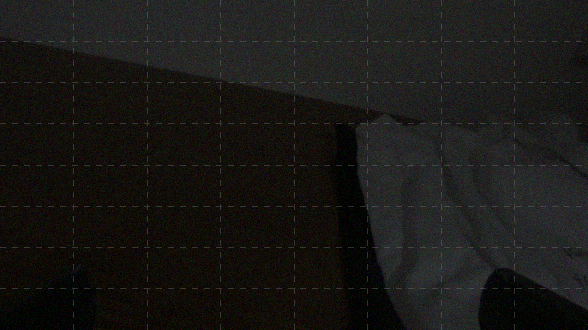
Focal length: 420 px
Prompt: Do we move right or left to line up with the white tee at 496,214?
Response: Right

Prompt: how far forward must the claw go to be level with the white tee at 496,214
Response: ~24.6 centimeters

